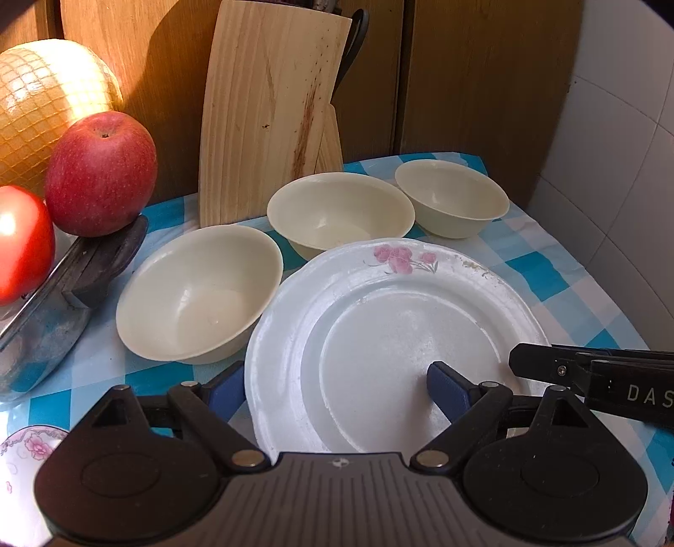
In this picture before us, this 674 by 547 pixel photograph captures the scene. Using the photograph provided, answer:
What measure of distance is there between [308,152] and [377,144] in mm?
145

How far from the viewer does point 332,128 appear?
0.26 metres

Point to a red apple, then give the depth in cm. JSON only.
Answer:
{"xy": [101, 173], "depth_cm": 13.0}

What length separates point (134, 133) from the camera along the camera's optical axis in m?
0.14

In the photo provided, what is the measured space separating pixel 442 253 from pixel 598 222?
1.630 ft

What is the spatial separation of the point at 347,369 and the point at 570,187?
601 millimetres

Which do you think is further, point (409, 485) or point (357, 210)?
point (357, 210)

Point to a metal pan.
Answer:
(51, 303)

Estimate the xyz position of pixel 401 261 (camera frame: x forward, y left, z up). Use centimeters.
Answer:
(18.2, -3.7, 1.8)

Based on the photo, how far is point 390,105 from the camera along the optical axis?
1.104 feet

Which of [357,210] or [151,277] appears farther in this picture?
[357,210]

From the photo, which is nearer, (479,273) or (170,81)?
(479,273)

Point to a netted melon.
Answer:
(46, 101)

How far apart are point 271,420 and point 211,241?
0.14m

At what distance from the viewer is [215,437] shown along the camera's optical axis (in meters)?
0.07

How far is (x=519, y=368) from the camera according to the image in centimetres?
14.0

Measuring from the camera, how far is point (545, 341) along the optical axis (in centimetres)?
15.1

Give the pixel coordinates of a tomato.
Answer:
[21,244]

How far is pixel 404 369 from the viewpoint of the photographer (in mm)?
153

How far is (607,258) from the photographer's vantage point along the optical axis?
1.390ft

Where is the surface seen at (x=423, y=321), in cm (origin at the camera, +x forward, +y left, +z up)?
(16.8, -4.6, -1.6)
